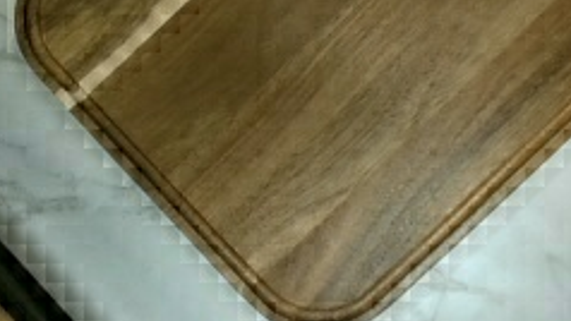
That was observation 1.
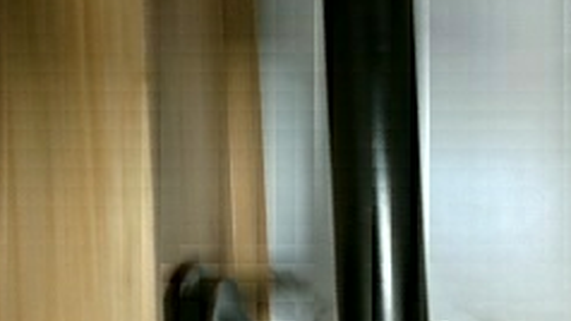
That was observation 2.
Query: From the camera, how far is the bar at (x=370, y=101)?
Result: around 165 millimeters
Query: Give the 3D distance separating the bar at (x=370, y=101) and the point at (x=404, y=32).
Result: around 18 millimeters
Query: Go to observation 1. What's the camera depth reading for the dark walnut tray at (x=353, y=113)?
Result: around 451 millimeters
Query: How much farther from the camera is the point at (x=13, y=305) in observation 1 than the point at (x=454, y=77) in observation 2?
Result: 131 millimeters
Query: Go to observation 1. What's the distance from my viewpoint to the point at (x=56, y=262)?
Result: around 475 millimeters
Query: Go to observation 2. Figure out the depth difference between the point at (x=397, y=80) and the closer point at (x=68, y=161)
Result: around 33 millimeters
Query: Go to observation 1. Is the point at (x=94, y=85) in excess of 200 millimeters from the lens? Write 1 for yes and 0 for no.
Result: 1
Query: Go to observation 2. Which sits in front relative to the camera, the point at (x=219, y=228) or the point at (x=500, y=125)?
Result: the point at (x=219, y=228)
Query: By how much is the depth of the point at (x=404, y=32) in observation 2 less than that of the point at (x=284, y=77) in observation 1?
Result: 290 millimeters
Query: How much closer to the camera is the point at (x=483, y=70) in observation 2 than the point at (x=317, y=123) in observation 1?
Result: 204 millimeters
